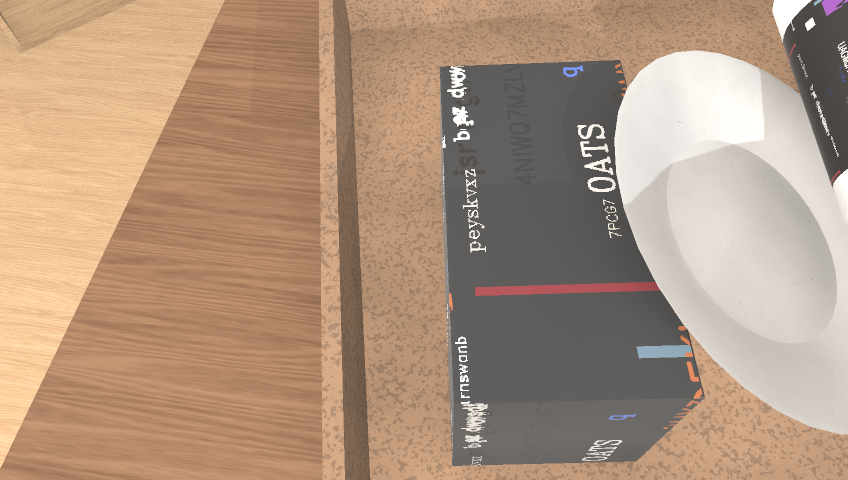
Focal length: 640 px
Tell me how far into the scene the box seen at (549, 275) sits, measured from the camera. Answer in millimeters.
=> 196
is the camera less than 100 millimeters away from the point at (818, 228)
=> Nope.
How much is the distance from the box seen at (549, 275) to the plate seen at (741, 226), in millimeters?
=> 83
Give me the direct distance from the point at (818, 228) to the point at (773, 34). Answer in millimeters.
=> 160
